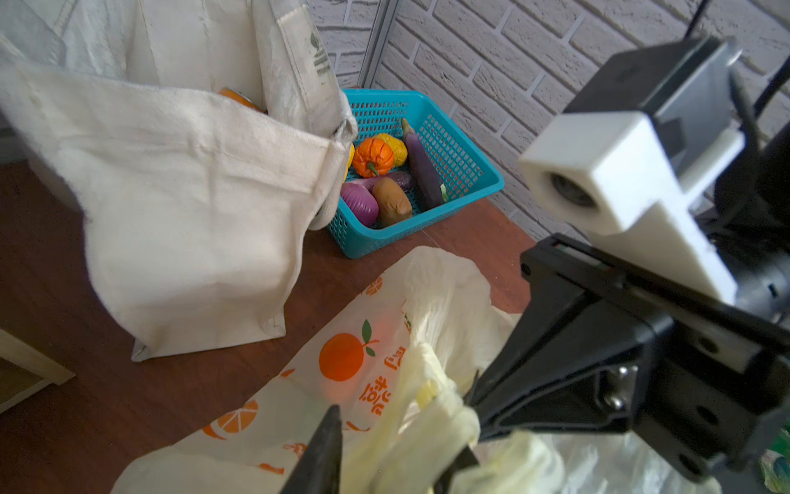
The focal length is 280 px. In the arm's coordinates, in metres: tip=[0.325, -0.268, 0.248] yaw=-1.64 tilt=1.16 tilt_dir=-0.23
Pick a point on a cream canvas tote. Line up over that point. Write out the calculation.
Cream canvas tote: at (192, 192)
Spot straight below the gripper: (301, 465)
Gap right in the image ≈ -0.105 m
Gap up in the image ≈ 0.108 m
Image right, in the arm's axes = (cos(yaw), sin(yaw)) = (cos(-1.64), sin(-1.64)) = (-0.069, -0.998)
Image up, in the arm's axes = (-sin(yaw), cos(yaw)) = (0.998, -0.069)
Move = gap right × image right + gap up × image up = -0.105 × (-0.069, -0.998) + 0.108 × (0.998, -0.069) = (0.115, 0.097) m
Target = tip + move = (0.325, -0.268) + (0.115, 0.097) = (0.440, -0.171) m
Distance to move = √(0.115² + 0.097²) = 0.150 m
Lined up to begin with (within 0.02 m)? 0.150 ≥ 0.02, so no
